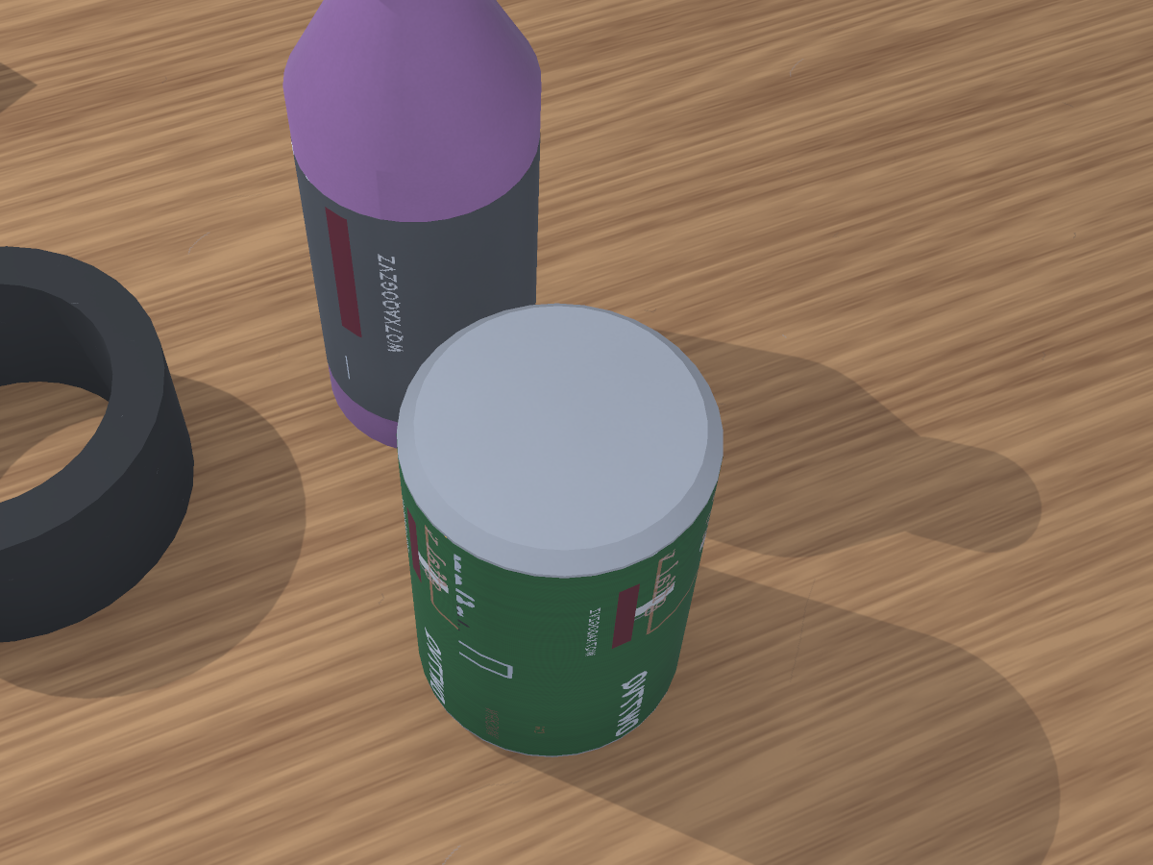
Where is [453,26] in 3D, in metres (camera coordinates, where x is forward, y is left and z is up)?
(0.352, 0.028, 0.094)

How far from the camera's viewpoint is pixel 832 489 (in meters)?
0.464

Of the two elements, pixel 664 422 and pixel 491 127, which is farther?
pixel 491 127

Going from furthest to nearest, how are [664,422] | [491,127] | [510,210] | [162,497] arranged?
[162,497], [510,210], [491,127], [664,422]

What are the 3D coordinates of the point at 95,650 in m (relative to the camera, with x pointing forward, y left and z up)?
(0.425, 0.134, -0.061)

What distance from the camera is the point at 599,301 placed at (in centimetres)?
50.1

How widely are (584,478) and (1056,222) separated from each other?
269mm

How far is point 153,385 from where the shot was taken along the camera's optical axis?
41.7 centimetres

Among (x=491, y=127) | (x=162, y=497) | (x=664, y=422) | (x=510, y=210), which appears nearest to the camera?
(x=664, y=422)

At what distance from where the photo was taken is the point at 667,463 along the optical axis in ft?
1.102

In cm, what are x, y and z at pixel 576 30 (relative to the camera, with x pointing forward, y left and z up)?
(57.3, 0.0, 15.2)

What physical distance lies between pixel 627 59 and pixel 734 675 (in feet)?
0.820

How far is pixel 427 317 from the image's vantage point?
0.410m

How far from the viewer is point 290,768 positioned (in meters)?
0.408

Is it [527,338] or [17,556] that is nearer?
[527,338]

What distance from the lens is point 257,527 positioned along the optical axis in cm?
44.9

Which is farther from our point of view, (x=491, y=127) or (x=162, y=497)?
(x=162, y=497)

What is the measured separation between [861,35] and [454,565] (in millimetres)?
331

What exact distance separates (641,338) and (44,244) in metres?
0.247

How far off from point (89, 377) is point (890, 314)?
0.841ft

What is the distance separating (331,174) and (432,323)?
0.184ft

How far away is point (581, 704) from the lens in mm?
381

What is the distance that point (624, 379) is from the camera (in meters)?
0.348
